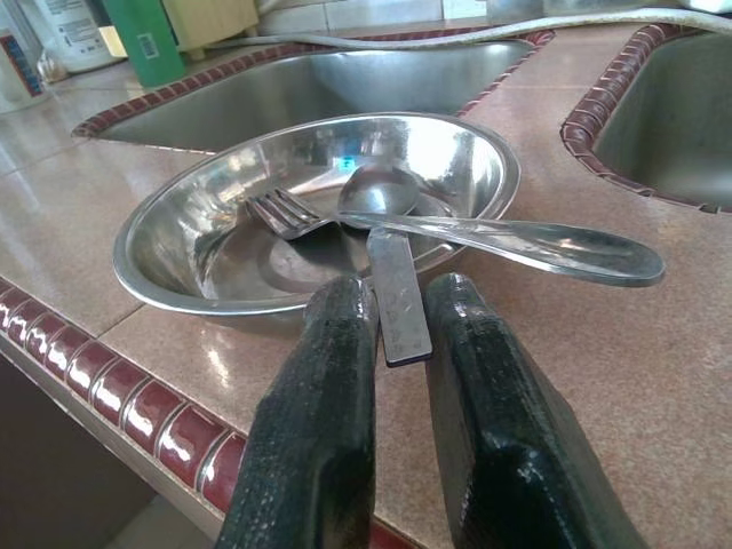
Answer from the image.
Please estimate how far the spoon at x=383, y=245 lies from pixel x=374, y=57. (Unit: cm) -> 50.1
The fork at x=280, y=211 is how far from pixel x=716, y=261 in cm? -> 16.6
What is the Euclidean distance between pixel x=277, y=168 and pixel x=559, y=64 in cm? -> 24.1
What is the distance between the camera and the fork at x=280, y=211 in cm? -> 21.3
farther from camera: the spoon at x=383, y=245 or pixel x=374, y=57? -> pixel x=374, y=57
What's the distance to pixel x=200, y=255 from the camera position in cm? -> 19.1
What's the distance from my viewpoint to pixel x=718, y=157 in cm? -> 41.1
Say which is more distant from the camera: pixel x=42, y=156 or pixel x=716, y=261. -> pixel x=42, y=156
